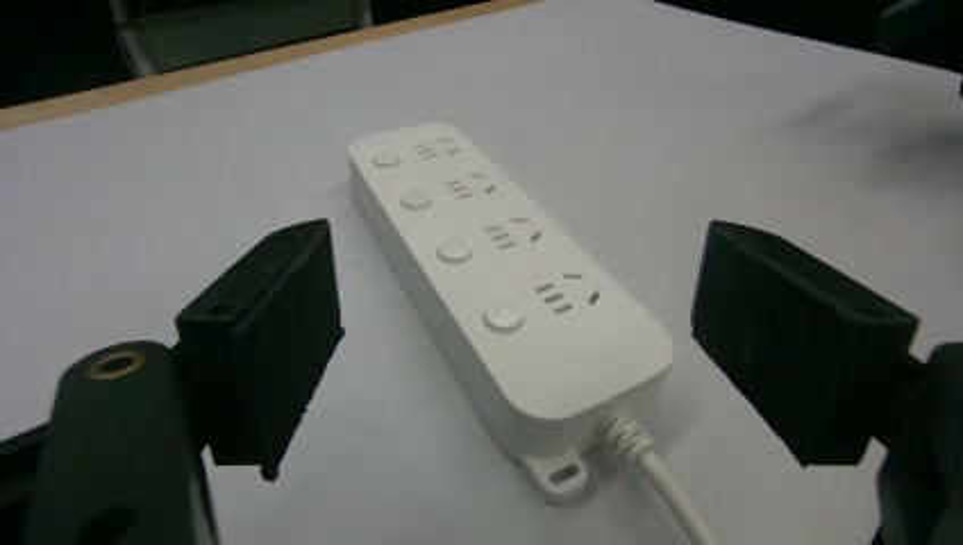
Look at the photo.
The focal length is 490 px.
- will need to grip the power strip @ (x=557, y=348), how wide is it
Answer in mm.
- 76 mm
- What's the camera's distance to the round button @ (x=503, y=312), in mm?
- Around 185 mm.
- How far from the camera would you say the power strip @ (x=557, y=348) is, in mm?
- That's 174 mm.
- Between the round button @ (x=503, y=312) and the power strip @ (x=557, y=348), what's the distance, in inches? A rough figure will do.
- ~1 in
